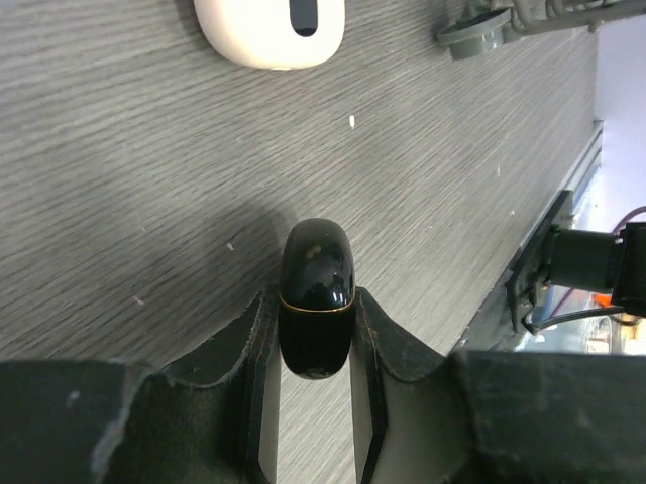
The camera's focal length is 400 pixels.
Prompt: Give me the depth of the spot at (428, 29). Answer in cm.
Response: 21.1 centimeters

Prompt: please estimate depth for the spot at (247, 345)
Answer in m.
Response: 0.088 meters

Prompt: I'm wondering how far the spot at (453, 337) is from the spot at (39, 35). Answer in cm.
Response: 28.6 centimeters

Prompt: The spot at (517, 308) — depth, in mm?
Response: 379 millimeters

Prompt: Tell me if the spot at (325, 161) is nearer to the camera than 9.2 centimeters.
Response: Nope

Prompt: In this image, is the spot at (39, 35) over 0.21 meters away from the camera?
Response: Nope

